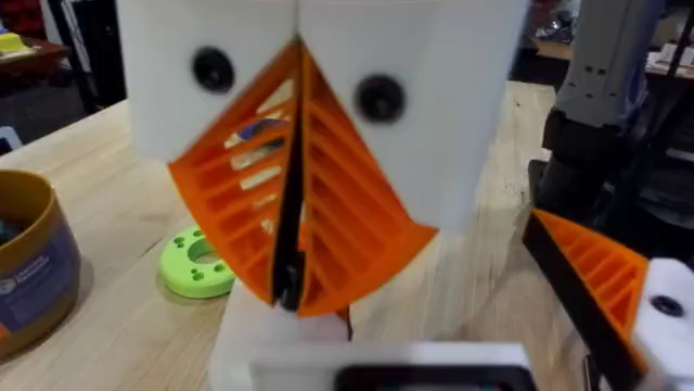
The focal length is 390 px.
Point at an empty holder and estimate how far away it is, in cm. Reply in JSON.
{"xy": [266, 332], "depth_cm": 13.8}
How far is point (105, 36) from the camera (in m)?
2.38
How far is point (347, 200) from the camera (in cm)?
11.7
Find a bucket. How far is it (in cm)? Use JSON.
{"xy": [39, 261], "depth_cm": 28.8}
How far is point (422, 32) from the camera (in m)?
0.09
